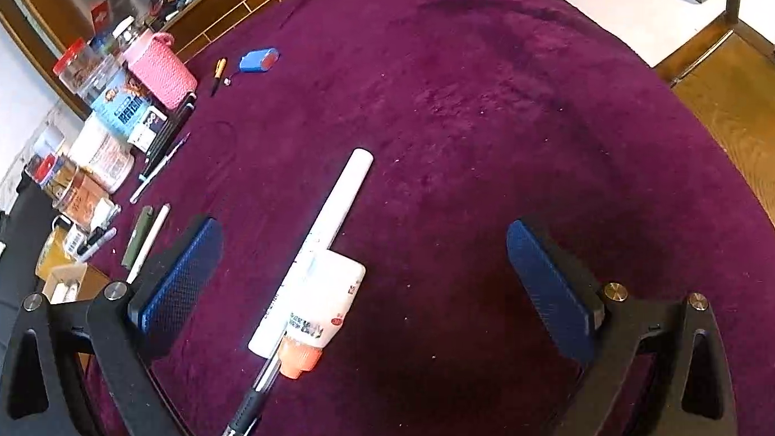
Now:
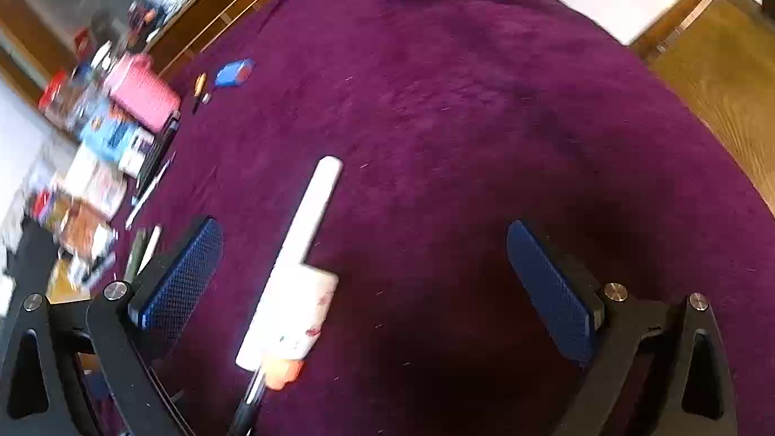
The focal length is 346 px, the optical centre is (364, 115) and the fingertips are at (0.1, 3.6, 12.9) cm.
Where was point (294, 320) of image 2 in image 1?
[320, 305]
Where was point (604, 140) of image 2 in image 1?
[633, 155]
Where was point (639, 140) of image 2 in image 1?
[663, 157]
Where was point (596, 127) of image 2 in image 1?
[625, 142]
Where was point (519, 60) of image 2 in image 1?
[555, 73]
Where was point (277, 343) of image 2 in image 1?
[300, 328]
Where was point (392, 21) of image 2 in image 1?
[426, 24]
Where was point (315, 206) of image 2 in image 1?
[344, 196]
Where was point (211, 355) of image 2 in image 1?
[215, 346]
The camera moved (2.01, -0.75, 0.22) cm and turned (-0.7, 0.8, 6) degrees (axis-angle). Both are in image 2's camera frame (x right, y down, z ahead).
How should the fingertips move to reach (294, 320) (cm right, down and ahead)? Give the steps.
Same point in image 1: (320, 305)
Lens distortion: too large to triangulate
Depth ≈ 14.1 cm
Right of the camera ≈ -3.3 cm
Down from the camera ≈ 9.8 cm
Offset = (right, down, depth) − fingertips = (-3.3, 9.8, 14.1) − (0.1, 3.6, 12.9) = (-3.4, 6.2, 1.2) cm
If I closed now, would that point be between the fingertips? no
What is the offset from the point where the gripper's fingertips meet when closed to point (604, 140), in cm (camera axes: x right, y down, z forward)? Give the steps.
Same point in image 1: (633, 155)
Lens distortion: too large to triangulate
Depth ≈ 12.9 cm
Right of the camera ≈ 10.9 cm
Down from the camera ≈ 1.1 cm
Offset = (right, down, depth) − fingertips = (10.9, 1.1, 12.9) − (0.1, 3.6, 12.9) = (10.8, -2.5, 0.0) cm
If I closed now, would that point be between the fingertips? no
